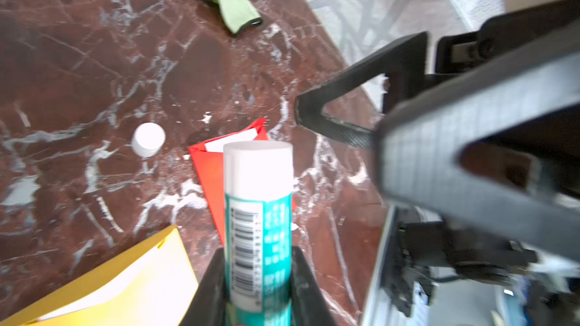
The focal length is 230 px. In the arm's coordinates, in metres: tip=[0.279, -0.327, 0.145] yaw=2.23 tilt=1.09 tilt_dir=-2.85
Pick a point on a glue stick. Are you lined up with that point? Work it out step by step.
Glue stick: at (257, 210)
Going straight down, the gripper lands at: (259, 259)
Error right in the picture ≈ -0.023 m
Error up in the picture ≈ 0.011 m
Picture right, in the arm's axes = (cos(yaw), sin(yaw)) = (cos(2.23), sin(2.23)) = (-0.612, 0.790)
Picture up, in the arm's axes = (-sin(yaw), cos(yaw)) = (-0.790, -0.612)
Move = error right · picture right + error up · picture up = -0.023 · (-0.612, 0.790) + 0.011 · (-0.790, -0.612) = (0.005, -0.025) m
Goal = tip + move = (0.279, -0.327) + (0.005, -0.025) = (0.284, -0.352) m
Distance to move = √(0.005² + (-0.025)²) = 0.025 m
Lined up (within 0.02 m)? 0.025 ≥ 0.02, so no
